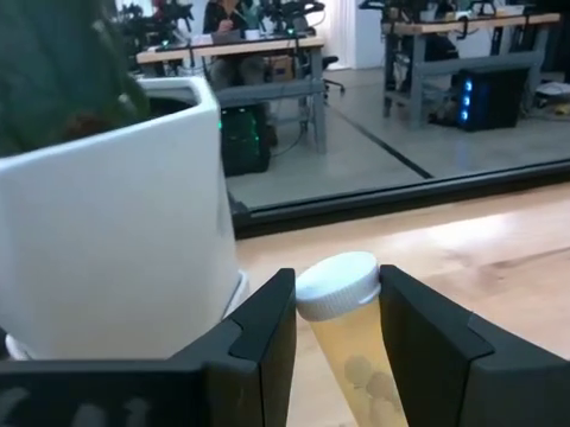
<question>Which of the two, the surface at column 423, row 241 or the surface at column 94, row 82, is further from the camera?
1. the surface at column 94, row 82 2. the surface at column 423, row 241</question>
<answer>2.</answer>
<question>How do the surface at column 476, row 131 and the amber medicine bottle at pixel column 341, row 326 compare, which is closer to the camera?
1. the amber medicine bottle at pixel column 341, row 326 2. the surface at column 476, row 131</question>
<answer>1.</answer>
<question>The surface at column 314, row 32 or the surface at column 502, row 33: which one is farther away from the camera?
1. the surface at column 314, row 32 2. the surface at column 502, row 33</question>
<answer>2.</answer>
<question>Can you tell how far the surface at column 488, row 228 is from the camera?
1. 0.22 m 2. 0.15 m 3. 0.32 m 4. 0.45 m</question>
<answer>3.</answer>
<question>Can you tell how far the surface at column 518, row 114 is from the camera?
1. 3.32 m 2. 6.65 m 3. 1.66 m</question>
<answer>1.</answer>
